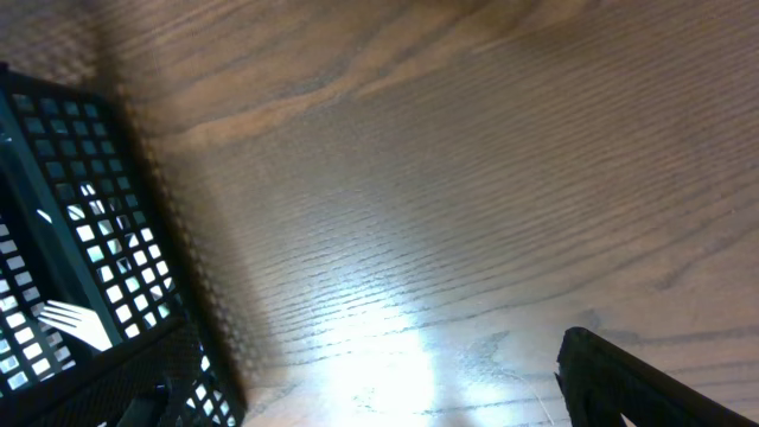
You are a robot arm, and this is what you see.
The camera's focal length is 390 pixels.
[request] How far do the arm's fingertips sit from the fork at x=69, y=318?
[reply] 28.9 cm
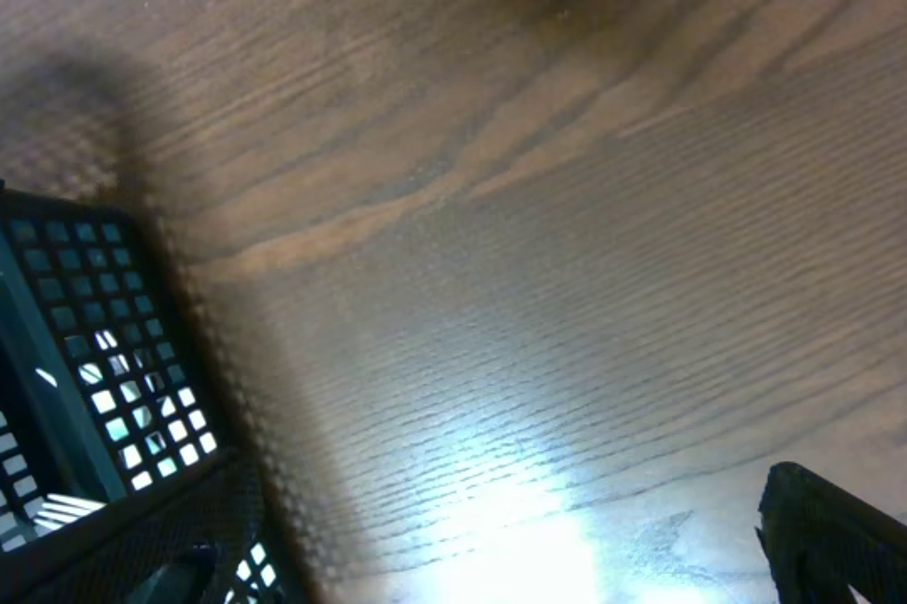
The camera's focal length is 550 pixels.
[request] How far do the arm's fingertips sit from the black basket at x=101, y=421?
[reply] 19.0 cm
